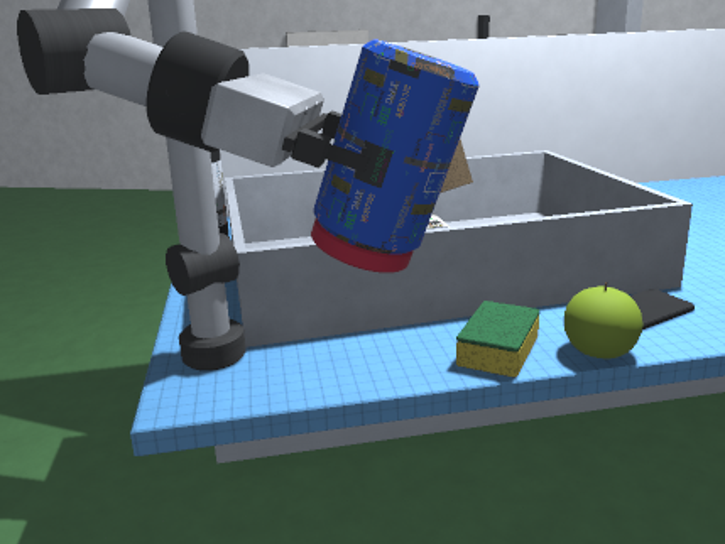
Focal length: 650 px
- The jar @ (x=403, y=152) and the surface at (x=73, y=352): which of them is farther from the lens?
- the surface at (x=73, y=352)
- The sponge @ (x=497, y=338) and the surface at (x=470, y=210): which of them is farther from the lens?
- the surface at (x=470, y=210)
- The surface at (x=130, y=485) and the surface at (x=426, y=200): which of them is farther from the lens?
- the surface at (x=130, y=485)
- The surface at (x=396, y=119) and the surface at (x=506, y=272): which of them is farther from the lens?
- the surface at (x=506, y=272)
- How far off is the jar @ (x=403, y=152) from the sponge @ (x=497, y=338)?
- 34.9cm
